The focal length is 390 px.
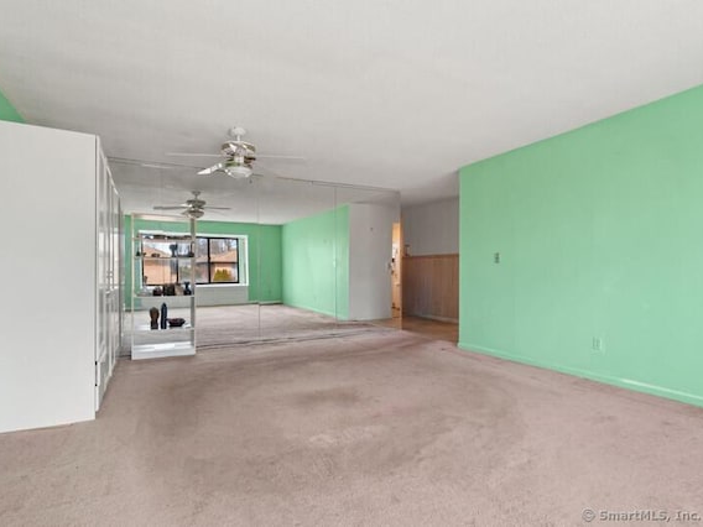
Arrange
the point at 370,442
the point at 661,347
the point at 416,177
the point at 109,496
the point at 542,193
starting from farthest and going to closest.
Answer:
the point at 416,177
the point at 542,193
the point at 661,347
the point at 370,442
the point at 109,496

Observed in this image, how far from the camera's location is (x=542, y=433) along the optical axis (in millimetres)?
2664

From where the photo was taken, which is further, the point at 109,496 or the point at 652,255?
the point at 652,255

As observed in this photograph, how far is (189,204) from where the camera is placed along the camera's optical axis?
602 centimetres

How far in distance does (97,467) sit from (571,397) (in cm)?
354

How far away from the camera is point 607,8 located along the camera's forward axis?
219cm

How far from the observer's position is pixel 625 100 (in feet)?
11.2

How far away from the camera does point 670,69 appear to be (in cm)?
290

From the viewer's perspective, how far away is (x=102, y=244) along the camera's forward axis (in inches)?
133

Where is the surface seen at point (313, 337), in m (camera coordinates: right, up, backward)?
(-0.62, -1.20, -6.42)

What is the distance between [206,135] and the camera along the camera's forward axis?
4.30 m

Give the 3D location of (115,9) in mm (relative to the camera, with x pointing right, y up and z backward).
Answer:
(-1320, 1424, -2207)

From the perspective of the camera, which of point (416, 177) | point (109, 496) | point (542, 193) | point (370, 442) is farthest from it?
point (416, 177)

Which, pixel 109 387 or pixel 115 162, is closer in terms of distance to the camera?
pixel 109 387

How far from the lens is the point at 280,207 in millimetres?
7457

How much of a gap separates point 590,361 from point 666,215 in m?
1.55

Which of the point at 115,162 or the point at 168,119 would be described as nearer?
the point at 168,119

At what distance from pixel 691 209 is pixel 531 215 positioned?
60.4 inches

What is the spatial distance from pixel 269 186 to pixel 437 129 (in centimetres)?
327

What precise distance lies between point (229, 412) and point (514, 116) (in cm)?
366

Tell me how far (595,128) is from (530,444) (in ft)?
10.3

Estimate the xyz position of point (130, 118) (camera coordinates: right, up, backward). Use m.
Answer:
(-2.12, 1.40, -3.79)

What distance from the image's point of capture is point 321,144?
461 centimetres
